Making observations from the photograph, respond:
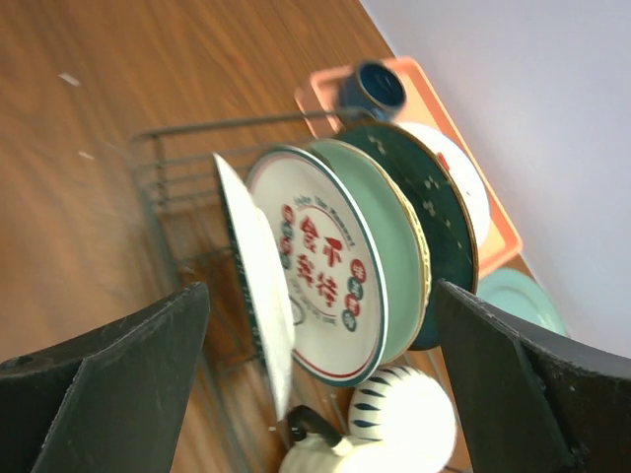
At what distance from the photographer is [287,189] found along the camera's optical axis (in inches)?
12.85

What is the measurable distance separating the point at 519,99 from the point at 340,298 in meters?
0.42

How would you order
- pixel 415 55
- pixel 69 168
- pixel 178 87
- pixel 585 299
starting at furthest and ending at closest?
1. pixel 415 55
2. pixel 585 299
3. pixel 178 87
4. pixel 69 168

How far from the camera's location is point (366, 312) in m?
0.28

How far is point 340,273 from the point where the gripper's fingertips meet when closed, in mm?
153

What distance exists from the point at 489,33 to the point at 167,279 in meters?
0.53

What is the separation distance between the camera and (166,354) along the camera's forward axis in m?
0.11

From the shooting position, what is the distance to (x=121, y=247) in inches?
14.24

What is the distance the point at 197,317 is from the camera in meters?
0.14

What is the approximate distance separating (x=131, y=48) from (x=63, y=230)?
0.23 m

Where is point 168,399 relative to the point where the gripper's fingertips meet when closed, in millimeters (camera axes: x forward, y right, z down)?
(-39, -43, 27)

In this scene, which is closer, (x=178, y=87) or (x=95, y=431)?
(x=95, y=431)

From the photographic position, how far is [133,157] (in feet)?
1.29

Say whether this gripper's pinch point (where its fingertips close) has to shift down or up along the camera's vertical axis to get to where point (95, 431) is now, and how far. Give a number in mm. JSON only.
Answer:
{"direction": "down", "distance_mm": 20}

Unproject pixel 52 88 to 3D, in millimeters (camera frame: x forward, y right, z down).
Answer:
(380, -268, -153)

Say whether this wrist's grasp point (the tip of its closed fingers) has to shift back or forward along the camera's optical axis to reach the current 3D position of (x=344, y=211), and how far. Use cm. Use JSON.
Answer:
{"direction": "forward", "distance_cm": 11.2}

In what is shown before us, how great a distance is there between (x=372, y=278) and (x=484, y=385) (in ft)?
0.51

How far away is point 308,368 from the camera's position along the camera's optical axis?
0.35 m

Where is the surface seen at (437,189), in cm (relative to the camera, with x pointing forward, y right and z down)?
(29.4, 8.6, -4.0)

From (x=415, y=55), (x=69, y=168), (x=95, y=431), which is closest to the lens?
(x=95, y=431)

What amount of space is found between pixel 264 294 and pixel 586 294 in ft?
1.83

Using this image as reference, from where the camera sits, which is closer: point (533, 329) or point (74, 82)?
point (533, 329)

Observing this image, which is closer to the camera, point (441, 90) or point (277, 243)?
point (277, 243)

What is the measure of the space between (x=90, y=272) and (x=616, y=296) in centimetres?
66.0

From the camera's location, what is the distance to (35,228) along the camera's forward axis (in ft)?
1.10

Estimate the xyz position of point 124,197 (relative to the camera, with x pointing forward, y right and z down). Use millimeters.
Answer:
(377, -194, -44)

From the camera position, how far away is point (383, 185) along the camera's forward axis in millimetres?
276
